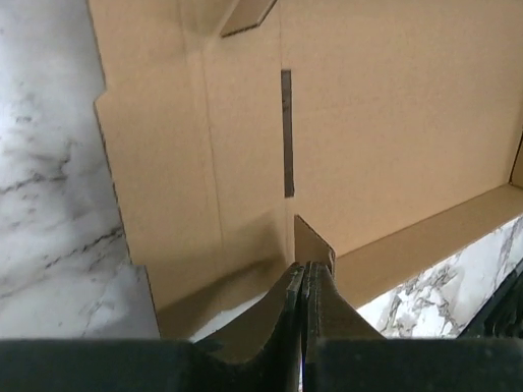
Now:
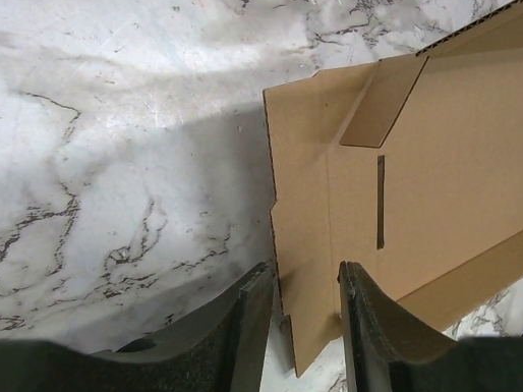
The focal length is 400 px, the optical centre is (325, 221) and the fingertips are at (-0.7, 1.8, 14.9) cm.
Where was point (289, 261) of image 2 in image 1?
[137, 187]
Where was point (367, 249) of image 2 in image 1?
[271, 196]
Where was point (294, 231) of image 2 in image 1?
[146, 146]
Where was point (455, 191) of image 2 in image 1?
[391, 139]
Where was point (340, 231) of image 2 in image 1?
[228, 164]
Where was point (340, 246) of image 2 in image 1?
[230, 185]
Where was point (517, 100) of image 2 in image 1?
[466, 36]
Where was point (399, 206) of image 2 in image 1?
[317, 145]
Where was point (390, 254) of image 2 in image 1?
[303, 205]
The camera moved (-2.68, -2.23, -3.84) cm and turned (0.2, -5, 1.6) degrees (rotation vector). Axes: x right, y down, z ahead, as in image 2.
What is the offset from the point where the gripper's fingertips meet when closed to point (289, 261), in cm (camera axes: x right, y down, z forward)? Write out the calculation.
Match in image 1: (137, 187)
Lens distortion: small
Corrected for the turn = (137, 187) rotated by (-0.2, 5, -1.6) degrees = (177, 194)
Shift in x = 177 - 289 = -112 px
Pixels from centre = 177 - 325 = -148 px
Depth = (focal length * move right - pixels from centre * move ahead) / shift = (400 * (-2.68) - (-148) * (-3.84)) / (-112) = (-1072 - 568.32) / (-112) = -1640.32 / (-112) = 14.6 cm
Right of the camera = (x - centre x) * depth / focal length = (289 - 325) * 14.6 / 400 = -1.3 cm
Down from the camera = (y - centre y) * depth / focal length = (261 - 221) * 14.6 / 400 = 1.5 cm
Offset = (right, down, depth) - fingertips = (-1.3, 1.5, 14.6) - (-0.7, 1.8, 14.9) = (-0.6, -0.3, -0.3) cm
Between the fingers? yes
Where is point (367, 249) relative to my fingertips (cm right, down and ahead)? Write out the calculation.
Match in image 1: (271, 196)
Lens distortion: small
Corrected for the turn = (271, 196) rotated by (-0.2, 5, -1.6) degrees = (306, 199)
Shift in x = 306 - 367 = -61 px
Pixels from centre = 306 - 325 = -19 px
Depth = (focal length * move right - pixels from centre * move ahead) / shift = (400 * (-2.68) - (-19) * (-3.84)) / (-61) = (-1072 - 72.96) / (-61) = -1144.96 / (-61) = 18.8 cm
Right of the camera = (x - centre x) * depth / focal length = (367 - 325) * 18.8 / 400 = 2.0 cm
Down from the camera = (y - centre y) * depth / focal length = (249 - 221) * 18.8 / 400 = 1.3 cm
Offset = (right, down, depth) - fingertips = (2.0, 1.3, 18.8) - (-0.7, 1.8, 14.9) = (2.7, -0.5, 3.9) cm
Between the fingers? no
